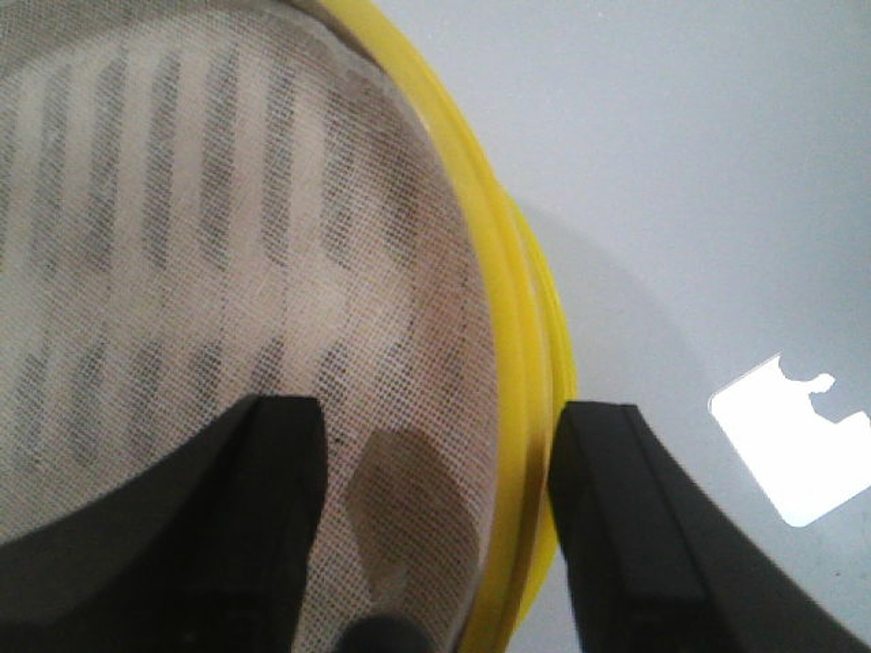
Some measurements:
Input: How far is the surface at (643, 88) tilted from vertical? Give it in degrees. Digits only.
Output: 90
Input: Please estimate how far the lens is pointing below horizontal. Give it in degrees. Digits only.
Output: 84
